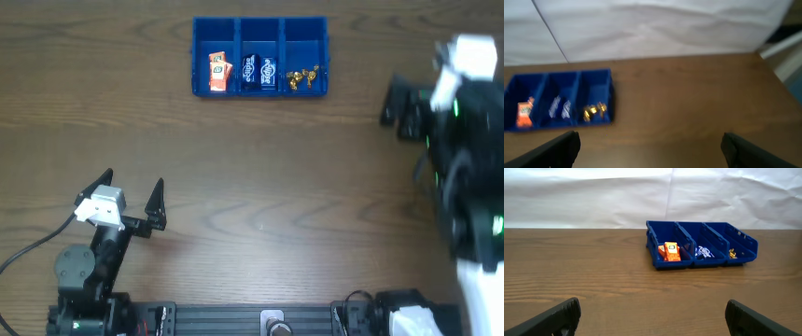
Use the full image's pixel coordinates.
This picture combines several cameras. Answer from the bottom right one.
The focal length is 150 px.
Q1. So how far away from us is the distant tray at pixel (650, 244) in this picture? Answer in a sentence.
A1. The camera sees the distant tray at pixel (650, 244) at a depth of 441 mm.

